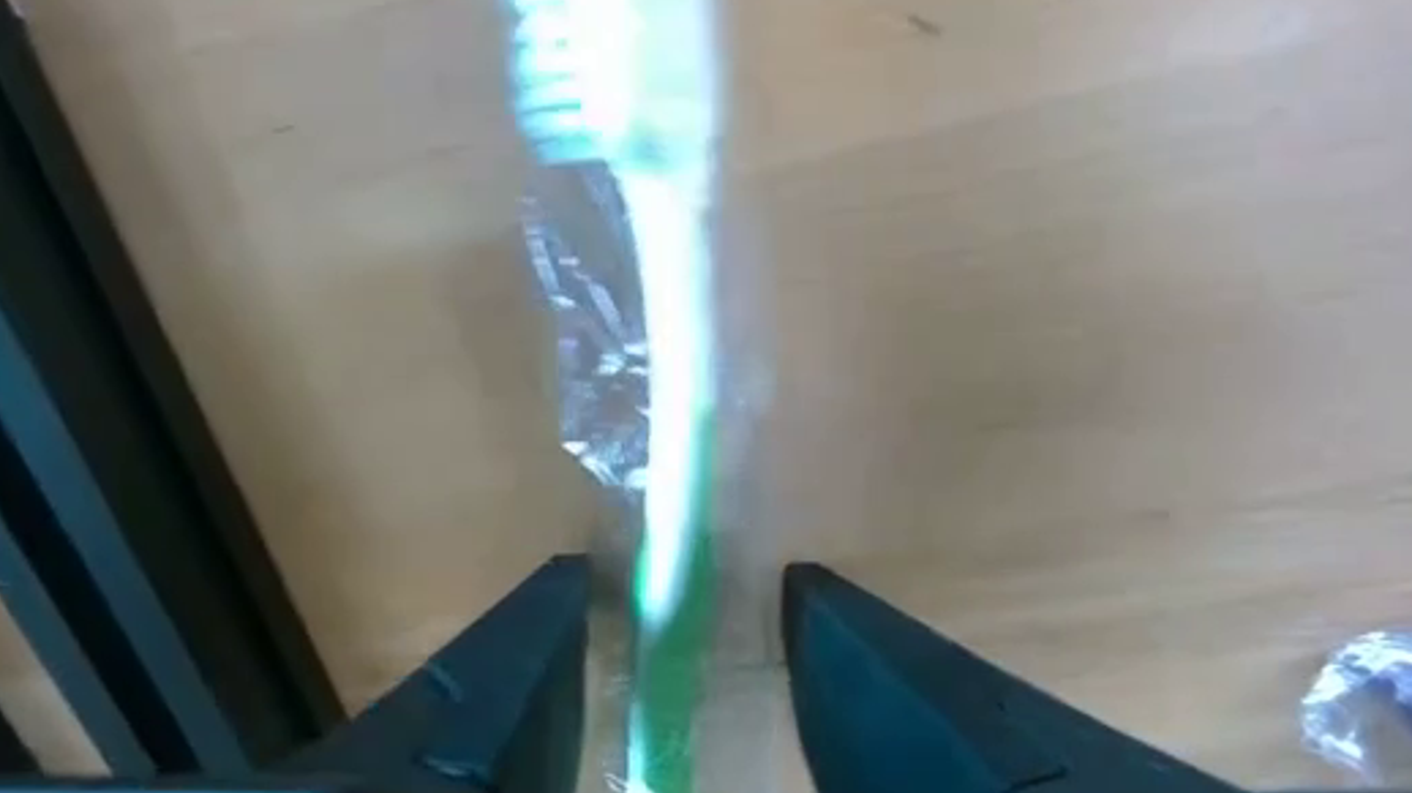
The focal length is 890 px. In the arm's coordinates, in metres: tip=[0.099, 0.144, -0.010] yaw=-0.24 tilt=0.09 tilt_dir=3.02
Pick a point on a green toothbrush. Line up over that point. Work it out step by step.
Green toothbrush: pixel (671, 505)
Where the gripper would land: (689, 613)
Error right in the picture ≈ -0.003 m
Error up in the picture ≈ 0.019 m
Picture right, in the arm's axes = (cos(yaw), sin(yaw)) = (cos(-0.24), sin(-0.24)) = (0.971, -0.238)
Picture up, in the arm's axes = (-sin(yaw), cos(yaw)) = (0.238, 0.971)
Move = error right × picture right + error up × picture up = -0.003 × (0.971, -0.238) + 0.019 × (0.238, 0.971) = (0.002, 0.019) m
Goal = tip + move = (0.099, 0.144) + (0.002, 0.019) = (0.101, 0.163) m
Length of the move = √(0.002² + 0.019²) = 0.019 m
Already lined up (within 0.02 m)? 0.019 < 0.02, so yes
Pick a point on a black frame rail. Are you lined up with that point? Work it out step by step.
Black frame rail: pixel (31, 371)
Where the gripper would land: (689, 613)
Error right in the picture ≈ -0.062 m
Error up in the picture ≈ 0.035 m
Picture right, in the arm's axes = (cos(yaw), sin(yaw)) = (cos(-0.24), sin(-0.24)) = (0.971, -0.238)
Picture up, in the arm's axes = (-sin(yaw), cos(yaw)) = (0.238, 0.971)
Move = error right × picture right + error up × picture up = -0.062 × (0.971, -0.238) + 0.035 × (0.238, 0.971) = (-0.052, 0.049) m
Goal = tip + move = (0.099, 0.144) + (-0.052, 0.049) = (0.047, 0.193) m
Length of the move = √((-0.052)² + 0.049²) = 0.071 m
Lined up (within 0.02 m)? 0.071 ≥ 0.02, so no
